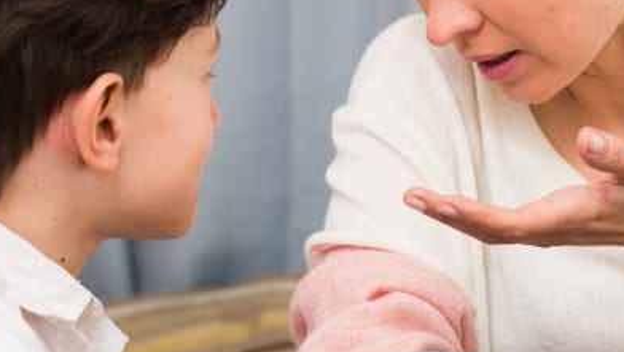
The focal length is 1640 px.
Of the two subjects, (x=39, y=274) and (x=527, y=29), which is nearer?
(x=39, y=274)

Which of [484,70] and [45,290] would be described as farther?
[484,70]

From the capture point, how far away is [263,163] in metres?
2.31

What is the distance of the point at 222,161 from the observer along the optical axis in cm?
229

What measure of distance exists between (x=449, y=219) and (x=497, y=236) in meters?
0.04

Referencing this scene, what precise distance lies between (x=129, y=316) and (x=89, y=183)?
1.05 meters

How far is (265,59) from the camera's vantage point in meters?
2.28

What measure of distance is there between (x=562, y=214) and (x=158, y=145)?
26cm

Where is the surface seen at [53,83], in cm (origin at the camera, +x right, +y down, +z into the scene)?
(-16, -6, 103)

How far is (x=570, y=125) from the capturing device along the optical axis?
146 centimetres

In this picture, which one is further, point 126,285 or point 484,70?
point 126,285

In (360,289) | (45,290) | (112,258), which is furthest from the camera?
(112,258)

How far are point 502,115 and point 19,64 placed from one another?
0.55 meters

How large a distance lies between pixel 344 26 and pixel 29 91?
126cm

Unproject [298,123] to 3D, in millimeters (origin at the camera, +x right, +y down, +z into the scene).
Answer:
(-19, -74, 2300)

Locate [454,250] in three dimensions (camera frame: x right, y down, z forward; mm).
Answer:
(118, 62, 1354)

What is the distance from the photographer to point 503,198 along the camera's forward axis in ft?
4.71

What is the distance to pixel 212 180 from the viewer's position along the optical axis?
2.30m

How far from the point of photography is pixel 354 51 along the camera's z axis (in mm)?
2264

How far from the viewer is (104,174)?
1.06 metres

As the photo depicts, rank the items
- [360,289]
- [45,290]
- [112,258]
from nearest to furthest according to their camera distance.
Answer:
[45,290] < [360,289] < [112,258]

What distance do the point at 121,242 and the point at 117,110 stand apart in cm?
127

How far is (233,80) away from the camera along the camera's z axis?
2.27 m
